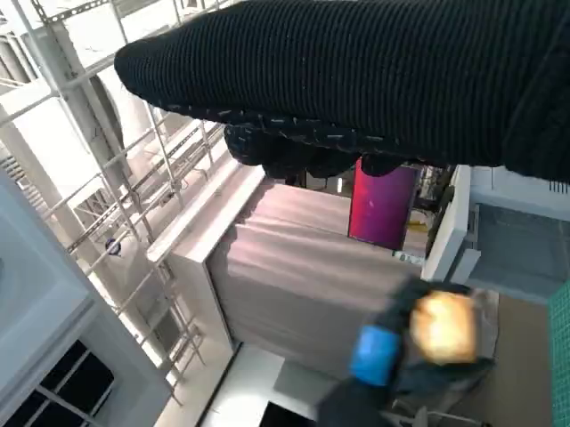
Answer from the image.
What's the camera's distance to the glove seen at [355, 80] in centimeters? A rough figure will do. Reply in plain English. The camera sees the glove seen at [355, 80] at a depth of 6 centimeters.
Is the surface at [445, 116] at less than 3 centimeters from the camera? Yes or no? No.
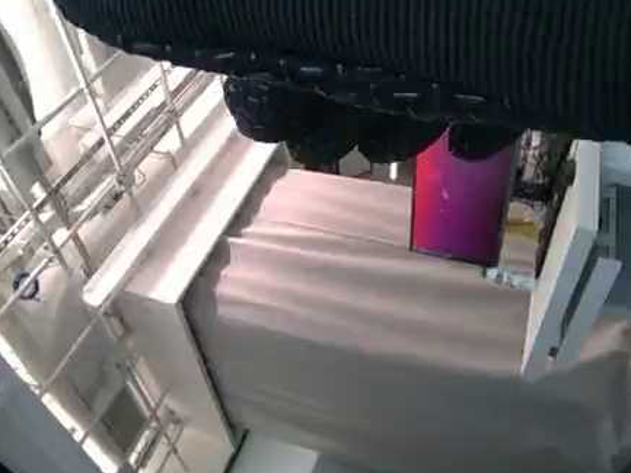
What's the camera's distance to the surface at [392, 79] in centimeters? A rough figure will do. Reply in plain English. The camera sees the surface at [392, 79] at a depth of 7 centimeters.
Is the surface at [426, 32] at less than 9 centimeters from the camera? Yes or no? Yes.
